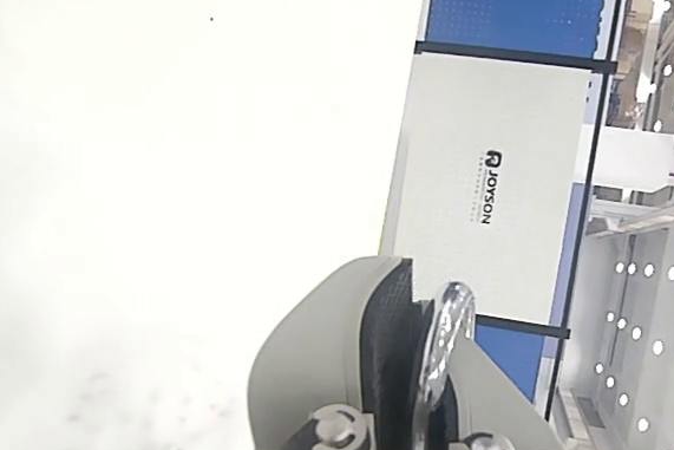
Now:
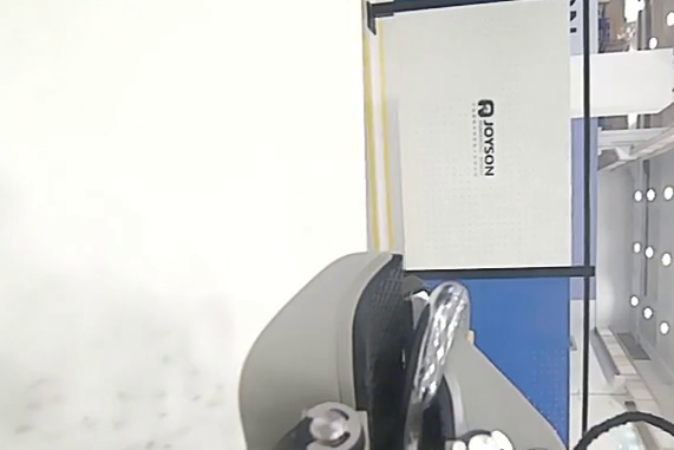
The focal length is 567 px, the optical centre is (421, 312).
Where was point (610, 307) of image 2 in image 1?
[575, 370]
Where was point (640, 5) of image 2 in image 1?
[651, 88]
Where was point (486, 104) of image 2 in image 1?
[494, 155]
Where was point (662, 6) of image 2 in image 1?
[672, 93]
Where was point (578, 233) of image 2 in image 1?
[560, 294]
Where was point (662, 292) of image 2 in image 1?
[627, 364]
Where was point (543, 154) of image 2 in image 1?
[540, 212]
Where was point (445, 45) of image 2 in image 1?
[465, 91]
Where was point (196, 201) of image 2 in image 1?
[249, 219]
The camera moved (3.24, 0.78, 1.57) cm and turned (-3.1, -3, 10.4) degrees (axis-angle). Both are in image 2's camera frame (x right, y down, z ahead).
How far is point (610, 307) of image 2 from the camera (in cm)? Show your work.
In image 1: (575, 370)
Lens distortion: small
Without the rotation = (575, 370) rotated by (3.1, 3, -10.4) degrees = (612, 308)
Shift in x = 612 - 610 = 2 px, too small to triangulate
Estimated depth ≈ 685.7 cm
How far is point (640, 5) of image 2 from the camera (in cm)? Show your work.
In image 1: (651, 88)
Lens distortion: small
Without the rotation = (651, 88) rotated by (3.1, 3, -10.4) degrees = (643, 4)
Shift in x = 643 - 640 = 3 px, too small to triangulate
Estimated depth ≈ 607.0 cm
